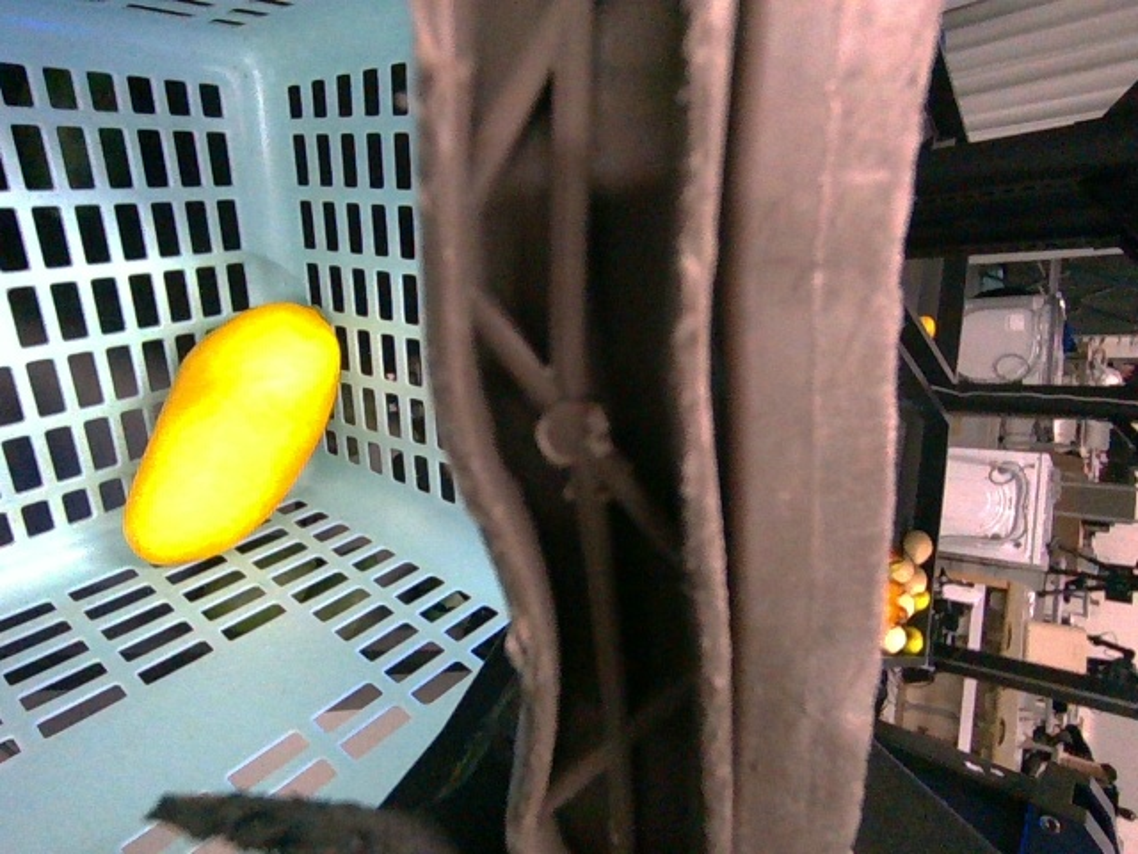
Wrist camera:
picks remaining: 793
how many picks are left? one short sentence There are 793 picks remaining.
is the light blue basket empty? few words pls No, it isn't empty.
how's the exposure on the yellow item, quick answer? Bright, close to blown out.
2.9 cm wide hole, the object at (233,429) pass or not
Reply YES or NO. NO
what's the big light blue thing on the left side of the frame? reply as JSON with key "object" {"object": "plastic basket"}
